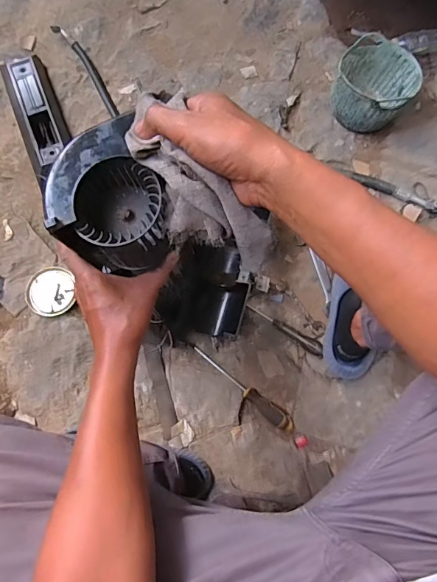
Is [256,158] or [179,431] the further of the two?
[179,431]

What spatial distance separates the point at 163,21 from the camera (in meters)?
1.142

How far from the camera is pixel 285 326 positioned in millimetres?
902

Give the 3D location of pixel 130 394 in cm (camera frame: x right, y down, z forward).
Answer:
(-8.8, 10.3, 43.7)

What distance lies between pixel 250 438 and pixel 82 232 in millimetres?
589

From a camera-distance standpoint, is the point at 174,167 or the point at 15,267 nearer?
the point at 174,167

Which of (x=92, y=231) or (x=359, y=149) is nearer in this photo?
(x=92, y=231)

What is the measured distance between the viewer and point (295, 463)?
0.827 metres

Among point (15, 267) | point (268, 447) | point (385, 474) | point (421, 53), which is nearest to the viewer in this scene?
point (385, 474)

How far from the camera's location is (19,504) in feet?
1.265

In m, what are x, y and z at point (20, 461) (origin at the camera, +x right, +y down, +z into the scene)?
(-0.187, 0.161, 0.414)

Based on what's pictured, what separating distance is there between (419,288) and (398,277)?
0.016 metres

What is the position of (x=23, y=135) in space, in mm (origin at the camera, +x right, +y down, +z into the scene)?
(-455, -362, 1011)

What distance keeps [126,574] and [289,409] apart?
22.80 inches

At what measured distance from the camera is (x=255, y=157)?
0.322 m

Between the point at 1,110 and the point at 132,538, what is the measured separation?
104.0cm

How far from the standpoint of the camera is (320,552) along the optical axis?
1.293 ft

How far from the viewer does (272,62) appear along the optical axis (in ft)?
3.633

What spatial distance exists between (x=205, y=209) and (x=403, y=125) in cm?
91.2

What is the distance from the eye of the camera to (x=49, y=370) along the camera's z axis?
0.861 meters

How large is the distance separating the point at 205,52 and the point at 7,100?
1.667 ft

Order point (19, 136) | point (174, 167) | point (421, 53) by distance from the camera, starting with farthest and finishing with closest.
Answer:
point (421, 53) → point (19, 136) → point (174, 167)

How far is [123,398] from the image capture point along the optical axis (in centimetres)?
42.6
